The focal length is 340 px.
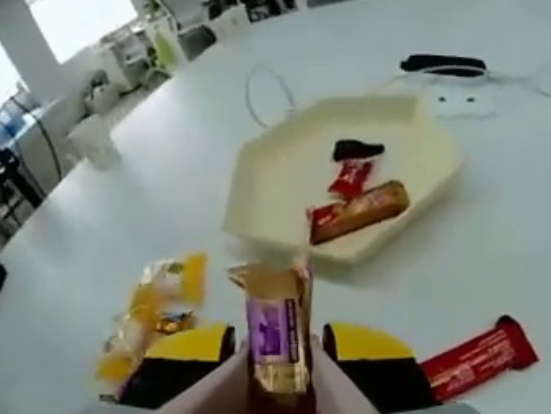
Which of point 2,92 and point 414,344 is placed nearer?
point 414,344

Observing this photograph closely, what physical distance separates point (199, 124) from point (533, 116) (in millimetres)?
464

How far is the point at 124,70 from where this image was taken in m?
3.931

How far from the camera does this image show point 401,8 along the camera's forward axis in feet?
2.011

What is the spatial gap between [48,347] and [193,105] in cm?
47.9

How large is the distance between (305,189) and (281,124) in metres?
0.091

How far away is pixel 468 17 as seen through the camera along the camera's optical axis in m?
0.475

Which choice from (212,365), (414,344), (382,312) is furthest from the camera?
(382,312)

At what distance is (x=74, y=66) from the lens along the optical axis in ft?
13.078

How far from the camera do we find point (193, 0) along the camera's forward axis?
3.296m

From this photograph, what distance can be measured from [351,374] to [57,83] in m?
5.115

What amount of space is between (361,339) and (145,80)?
15.433ft

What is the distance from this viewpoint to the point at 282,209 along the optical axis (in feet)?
1.002

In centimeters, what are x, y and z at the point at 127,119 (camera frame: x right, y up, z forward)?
(-34.0, 19.3, 72.2)

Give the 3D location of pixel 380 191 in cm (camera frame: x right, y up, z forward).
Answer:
(8.1, 1.1, 25.9)

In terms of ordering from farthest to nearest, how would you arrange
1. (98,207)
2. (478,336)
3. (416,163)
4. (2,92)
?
(2,92) > (98,207) > (416,163) > (478,336)

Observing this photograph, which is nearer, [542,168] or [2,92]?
[542,168]

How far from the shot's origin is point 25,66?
11.170 ft

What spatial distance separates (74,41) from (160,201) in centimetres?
501.8

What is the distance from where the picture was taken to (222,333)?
99 mm

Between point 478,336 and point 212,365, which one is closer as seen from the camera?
point 212,365

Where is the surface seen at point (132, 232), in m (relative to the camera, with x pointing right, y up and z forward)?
(-0.167, -0.033, 0.382)

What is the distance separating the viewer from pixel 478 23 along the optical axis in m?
0.441
